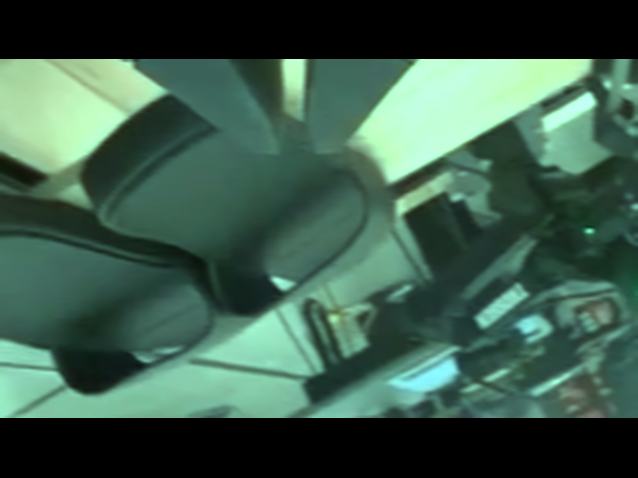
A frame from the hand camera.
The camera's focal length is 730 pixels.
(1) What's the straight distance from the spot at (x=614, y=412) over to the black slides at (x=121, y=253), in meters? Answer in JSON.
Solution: {"result_m": 4.341}
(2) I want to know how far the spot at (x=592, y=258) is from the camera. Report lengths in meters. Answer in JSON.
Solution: {"result_m": 0.729}
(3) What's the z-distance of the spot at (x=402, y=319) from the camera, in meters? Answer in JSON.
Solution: {"result_m": 0.964}
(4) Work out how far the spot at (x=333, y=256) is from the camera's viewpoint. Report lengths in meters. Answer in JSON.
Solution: {"result_m": 0.473}
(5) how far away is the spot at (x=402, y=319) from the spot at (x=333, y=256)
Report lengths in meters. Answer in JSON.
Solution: {"result_m": 0.511}
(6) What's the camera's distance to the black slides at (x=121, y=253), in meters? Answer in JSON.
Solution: {"result_m": 0.384}
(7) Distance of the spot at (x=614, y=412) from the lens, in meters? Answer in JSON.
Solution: {"result_m": 4.164}
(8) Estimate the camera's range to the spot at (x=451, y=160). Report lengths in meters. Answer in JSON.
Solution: {"result_m": 0.880}
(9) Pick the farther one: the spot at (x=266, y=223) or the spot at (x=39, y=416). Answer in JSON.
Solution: {"result": "spot at (x=39, y=416)"}
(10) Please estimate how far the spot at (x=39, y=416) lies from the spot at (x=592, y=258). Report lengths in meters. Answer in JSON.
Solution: {"result_m": 3.911}
